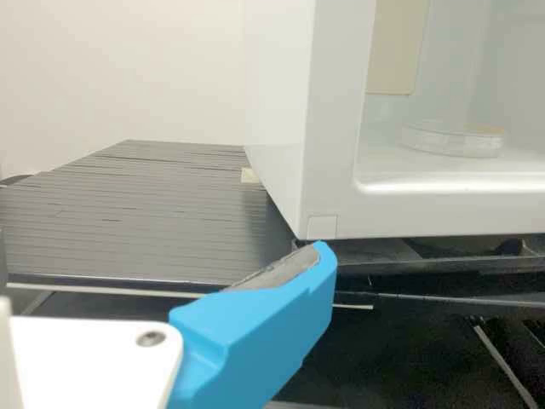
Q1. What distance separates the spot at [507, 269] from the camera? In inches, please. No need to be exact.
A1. That's 11 inches.

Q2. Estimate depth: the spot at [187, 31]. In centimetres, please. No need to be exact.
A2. Around 90 centimetres.

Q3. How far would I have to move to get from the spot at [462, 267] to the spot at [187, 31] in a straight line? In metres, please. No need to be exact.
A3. approx 0.84 metres

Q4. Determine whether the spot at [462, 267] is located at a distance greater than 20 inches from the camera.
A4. no

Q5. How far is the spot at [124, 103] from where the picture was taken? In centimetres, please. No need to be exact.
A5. It's 96 centimetres away.

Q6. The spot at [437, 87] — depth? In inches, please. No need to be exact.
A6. Its depth is about 19 inches.

